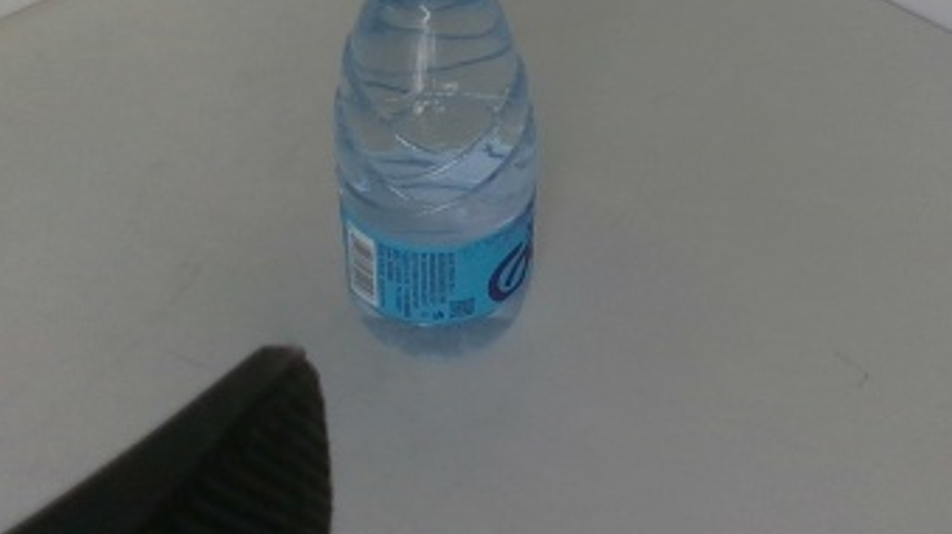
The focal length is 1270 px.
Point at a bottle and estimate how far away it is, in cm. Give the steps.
Position in the image: (433, 102)
Endpoints: (335, 122), (532, 122)
Size in pixels = 532 - 335 = 197 px
Real size ~ 5.8 cm
Depth = focal length * real size / size in pixels = 1270 * 5.8 / 197 = 37.4 cm
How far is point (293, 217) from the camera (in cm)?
48.2
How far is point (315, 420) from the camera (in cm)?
11.5
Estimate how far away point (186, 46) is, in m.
0.56
